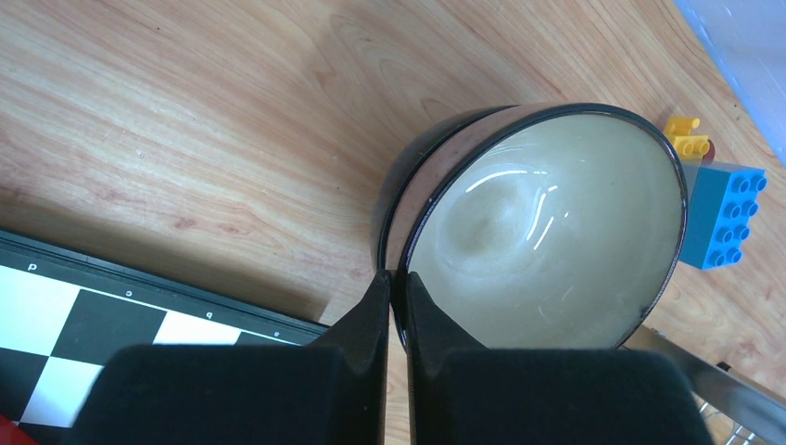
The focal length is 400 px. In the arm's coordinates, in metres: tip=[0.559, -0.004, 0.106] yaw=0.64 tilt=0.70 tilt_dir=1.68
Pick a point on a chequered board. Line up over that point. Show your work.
Chequered board: pixel (69, 324)
Where the gripper would land: (341, 219)
Gap right in the image ≈ -0.127 m
Gap up in the image ≈ -0.032 m
Image right, in the arm's axes = (cos(yaw), sin(yaw)) = (cos(0.64), sin(0.64)) = (0.802, 0.597)
Image up, in the arm's axes = (-sin(yaw), cos(yaw)) = (-0.597, 0.802)
Move = gap right × image right + gap up × image up = -0.127 × (0.802, 0.597) + (-0.032) × (-0.597, 0.802) = (-0.083, -0.101) m
Target = tip + move = (0.559, -0.004) + (-0.083, -0.101) = (0.476, -0.105) m
Distance to move = √((-0.083)² + (-0.101)²) = 0.131 m
Lined up before the move (within 0.02 m)? 0.131 ≥ 0.02, so no
